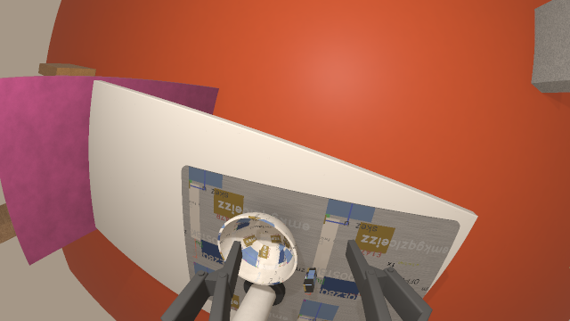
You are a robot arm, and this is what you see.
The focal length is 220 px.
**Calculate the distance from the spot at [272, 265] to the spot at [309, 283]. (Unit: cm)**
7.6

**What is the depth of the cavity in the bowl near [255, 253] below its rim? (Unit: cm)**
6.8

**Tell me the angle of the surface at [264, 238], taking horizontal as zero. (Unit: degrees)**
1

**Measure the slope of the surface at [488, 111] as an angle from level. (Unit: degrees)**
0

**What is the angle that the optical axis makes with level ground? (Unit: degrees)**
71

